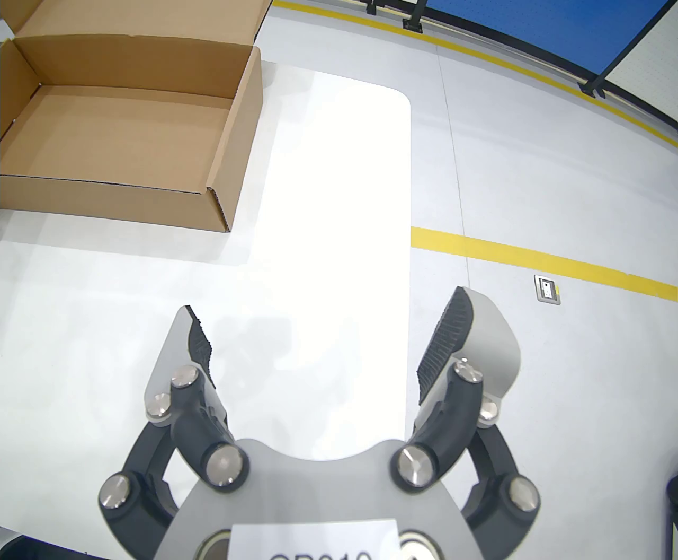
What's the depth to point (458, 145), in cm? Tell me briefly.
The camera is separated from point (458, 145) by 110.6 cm.
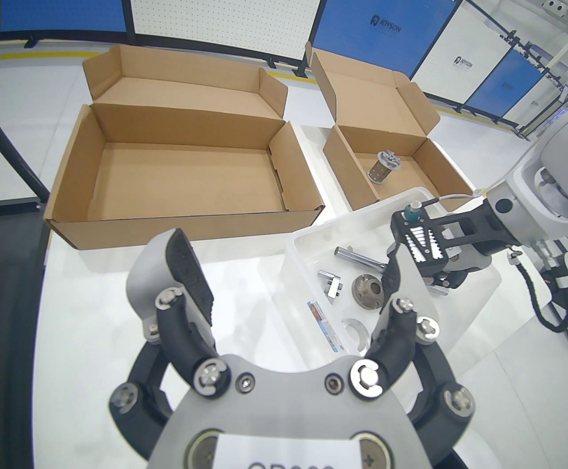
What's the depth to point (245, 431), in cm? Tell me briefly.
The camera is separated from point (245, 431) by 5.1 cm.
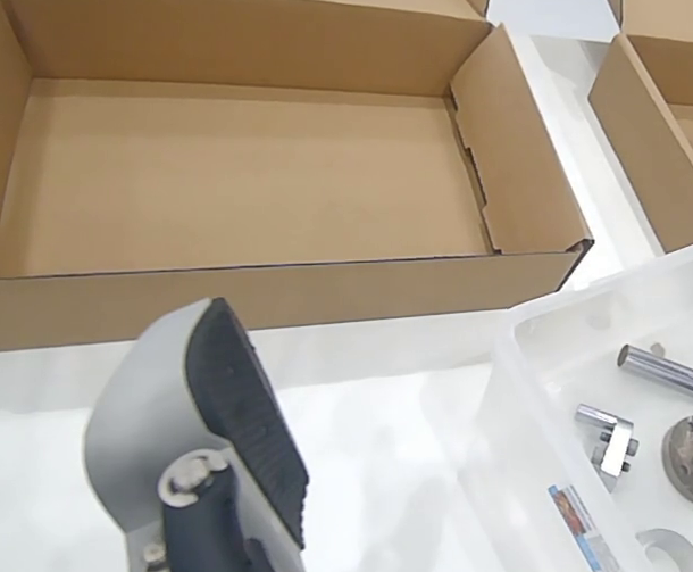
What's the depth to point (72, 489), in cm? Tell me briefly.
The camera is separated from point (72, 489) by 27.4 cm.
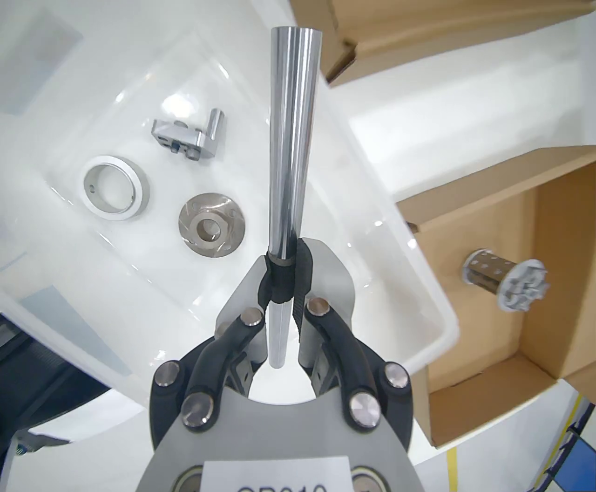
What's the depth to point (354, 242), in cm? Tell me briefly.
The camera is separated from point (354, 242) by 23.2 cm.
